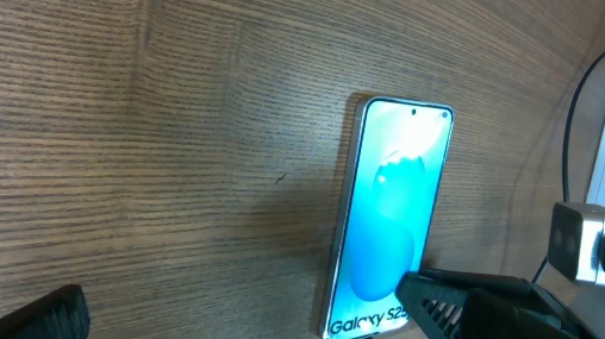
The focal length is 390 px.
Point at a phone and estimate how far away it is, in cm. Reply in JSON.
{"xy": [403, 127], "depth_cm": 21.1}
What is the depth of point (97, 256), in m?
0.14
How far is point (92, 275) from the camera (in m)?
0.14
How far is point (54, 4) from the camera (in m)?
0.12
